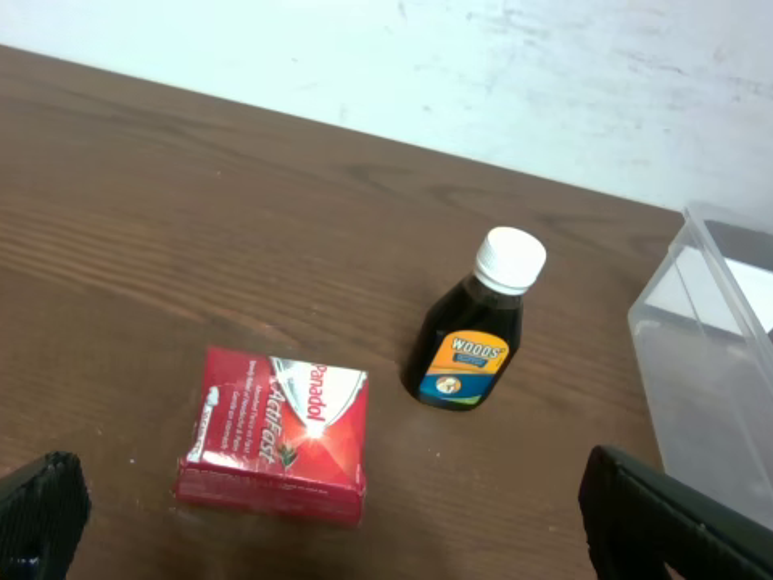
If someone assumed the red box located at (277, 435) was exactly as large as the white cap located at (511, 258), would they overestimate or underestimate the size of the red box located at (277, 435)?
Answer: Underestimate
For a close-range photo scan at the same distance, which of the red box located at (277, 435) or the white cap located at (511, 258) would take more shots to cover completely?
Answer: The red box
